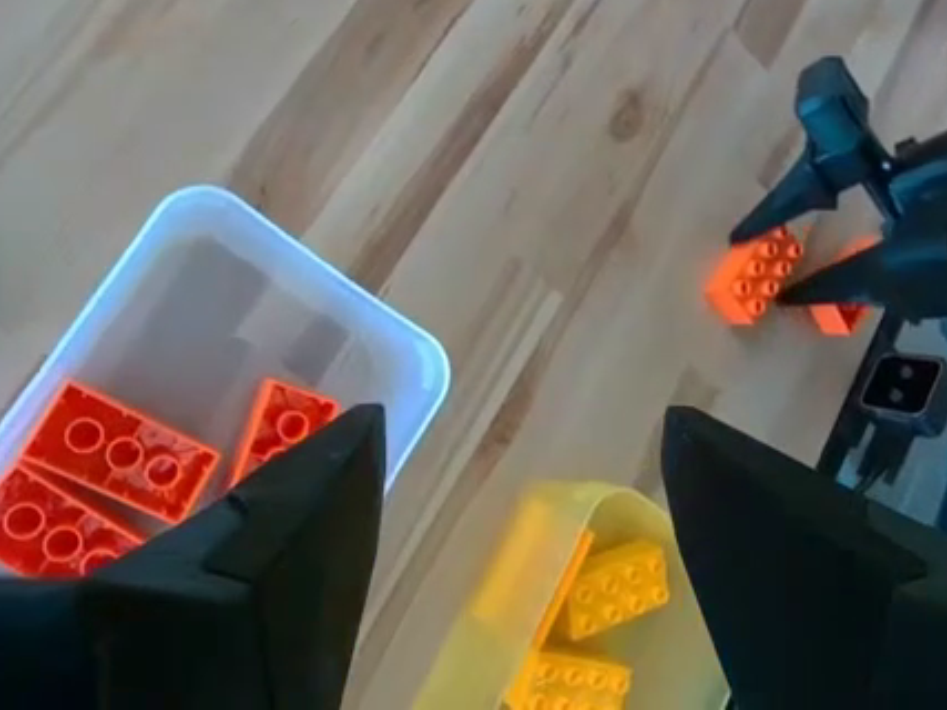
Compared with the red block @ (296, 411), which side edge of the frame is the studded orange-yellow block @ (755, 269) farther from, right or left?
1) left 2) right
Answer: 1
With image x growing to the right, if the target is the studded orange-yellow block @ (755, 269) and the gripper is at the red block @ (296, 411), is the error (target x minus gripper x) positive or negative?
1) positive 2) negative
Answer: 1
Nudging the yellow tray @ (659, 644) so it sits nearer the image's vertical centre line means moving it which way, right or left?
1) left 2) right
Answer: 1
